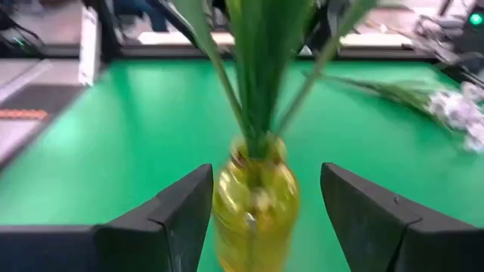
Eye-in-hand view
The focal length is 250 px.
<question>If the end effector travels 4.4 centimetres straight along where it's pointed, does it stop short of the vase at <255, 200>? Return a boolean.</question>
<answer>false</answer>
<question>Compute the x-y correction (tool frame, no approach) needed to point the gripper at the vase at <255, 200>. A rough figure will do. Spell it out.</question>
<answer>zero centimetres left, three centimetres down</answer>
